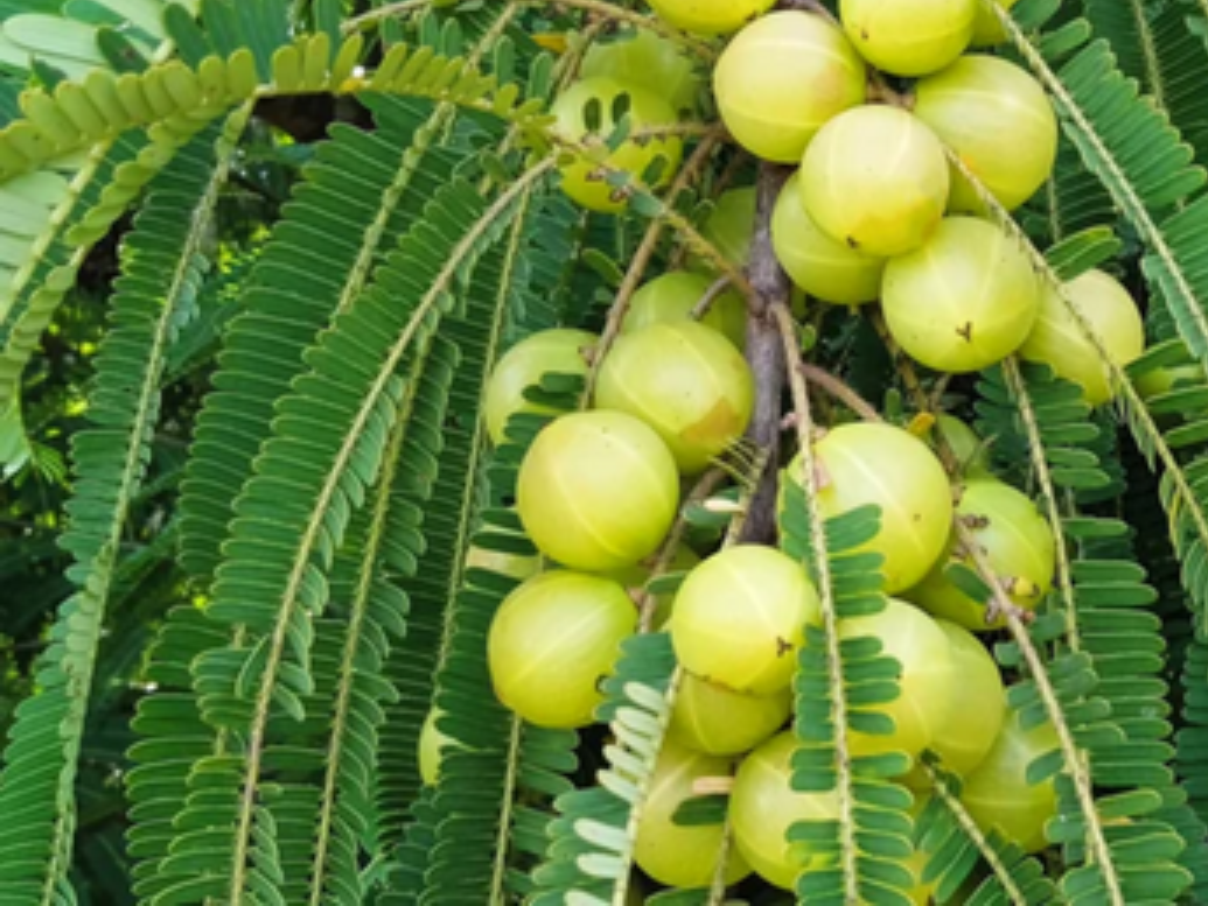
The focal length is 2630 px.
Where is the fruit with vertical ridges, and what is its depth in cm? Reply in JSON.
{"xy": [891, 491], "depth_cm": 44.7}
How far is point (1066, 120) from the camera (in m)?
0.488
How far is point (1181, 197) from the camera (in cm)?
48.1
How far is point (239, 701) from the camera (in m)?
0.446
